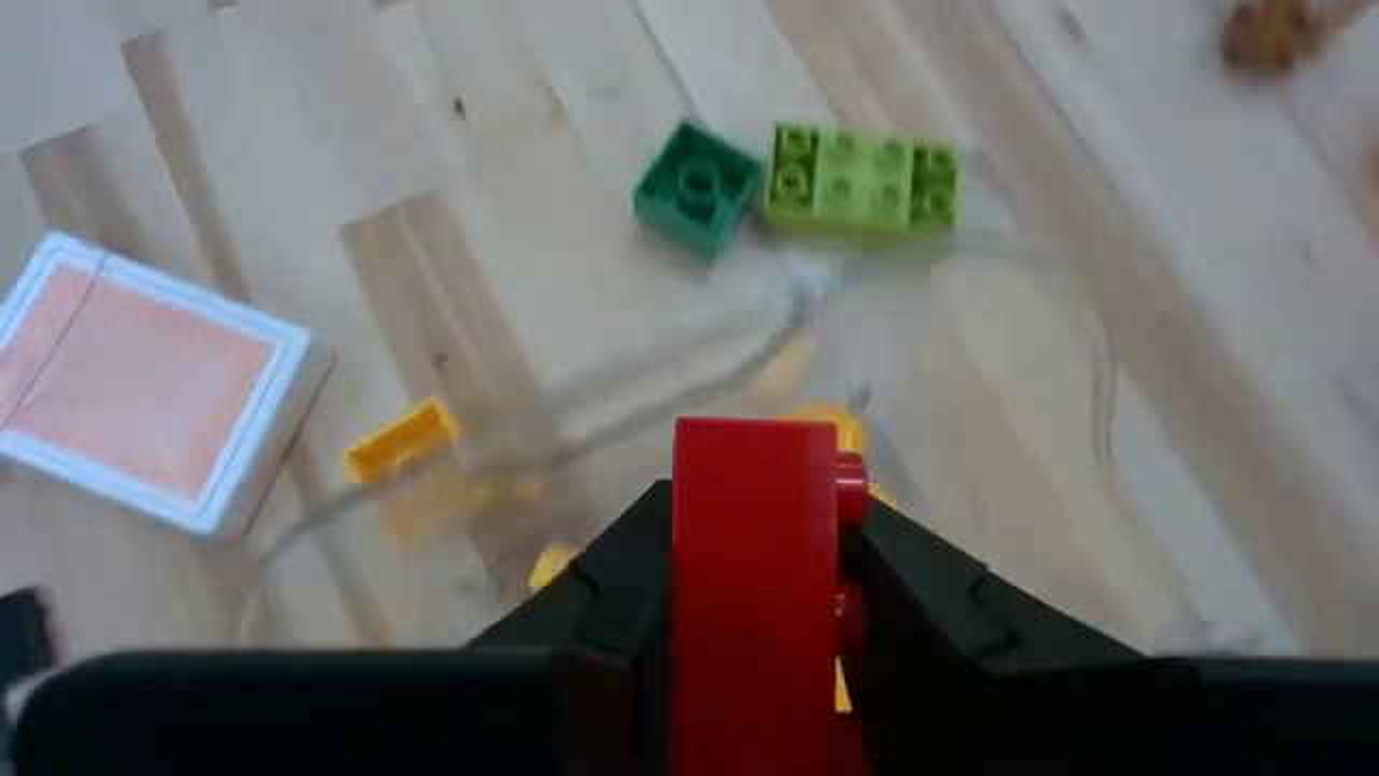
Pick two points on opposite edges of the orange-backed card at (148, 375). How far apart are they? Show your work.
True size ≈ 6.8 cm
Edge pixels: (101, 495), (186, 282)
Apparent size = √((186 − 101)² + (495 − 282)²) = 229 px
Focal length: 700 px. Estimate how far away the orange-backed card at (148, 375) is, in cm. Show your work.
Depth = focal length × true size ÷ apparent size = 700 × 6.8 ÷ 229 = 20.8 cm
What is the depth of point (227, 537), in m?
0.220
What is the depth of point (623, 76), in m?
0.257
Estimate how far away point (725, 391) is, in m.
0.235
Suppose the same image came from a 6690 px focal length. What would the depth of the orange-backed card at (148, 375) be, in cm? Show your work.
Depth = focal length × true size ÷ apparent size = 6690 × 6.8 ÷ 229 = 198.7 cm
